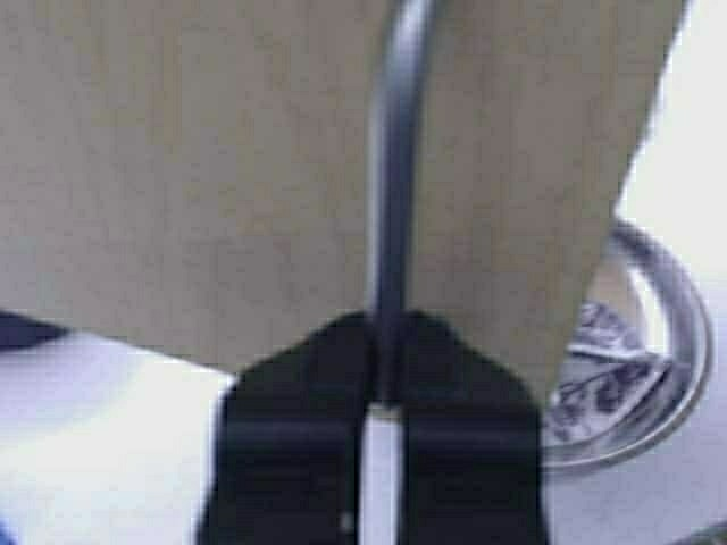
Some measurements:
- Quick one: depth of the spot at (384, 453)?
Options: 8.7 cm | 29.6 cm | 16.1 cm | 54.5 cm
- 54.5 cm
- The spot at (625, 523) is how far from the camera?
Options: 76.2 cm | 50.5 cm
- 50.5 cm
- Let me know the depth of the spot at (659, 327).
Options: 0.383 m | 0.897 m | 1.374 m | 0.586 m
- 0.586 m
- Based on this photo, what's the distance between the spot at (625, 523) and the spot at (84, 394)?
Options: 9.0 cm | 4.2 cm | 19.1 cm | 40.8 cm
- 40.8 cm
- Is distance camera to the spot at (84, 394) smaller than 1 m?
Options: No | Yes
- Yes
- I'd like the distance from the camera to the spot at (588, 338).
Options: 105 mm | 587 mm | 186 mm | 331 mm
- 587 mm
